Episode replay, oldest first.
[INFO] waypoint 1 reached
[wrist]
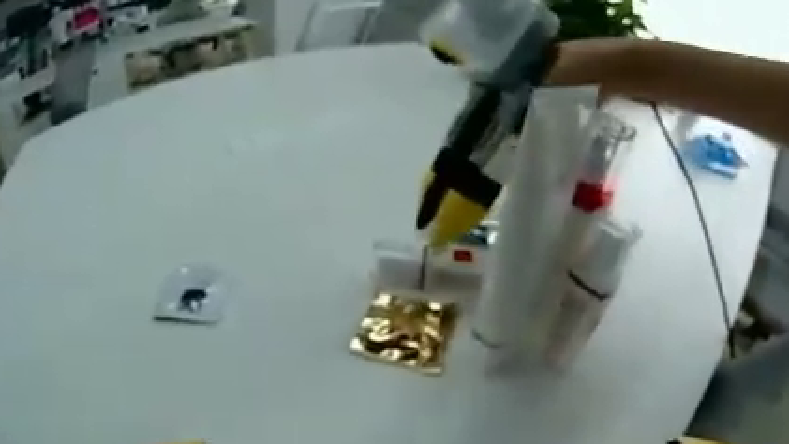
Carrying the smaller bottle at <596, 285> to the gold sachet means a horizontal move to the left in the frame.
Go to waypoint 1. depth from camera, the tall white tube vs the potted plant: closer
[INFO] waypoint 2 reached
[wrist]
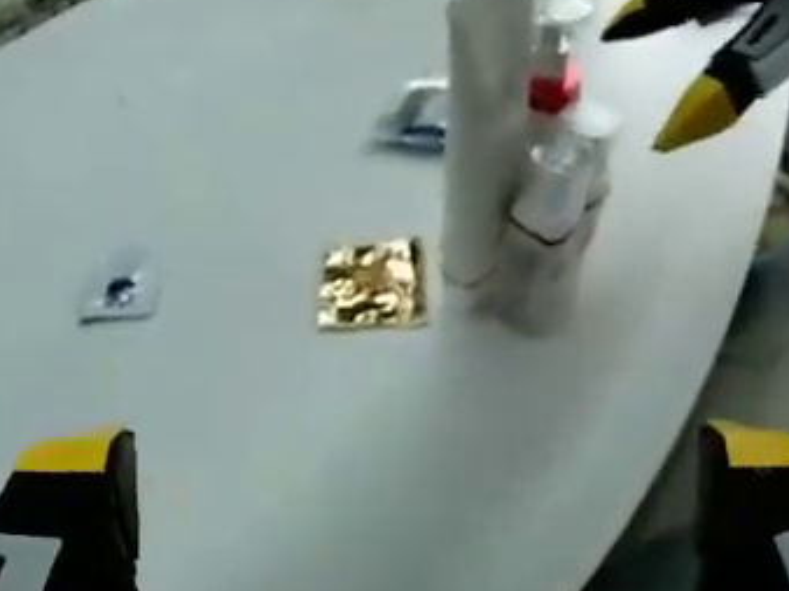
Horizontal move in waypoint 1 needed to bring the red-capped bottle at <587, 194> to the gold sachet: left.
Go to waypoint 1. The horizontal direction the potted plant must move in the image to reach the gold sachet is left.
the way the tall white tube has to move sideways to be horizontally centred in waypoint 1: left.
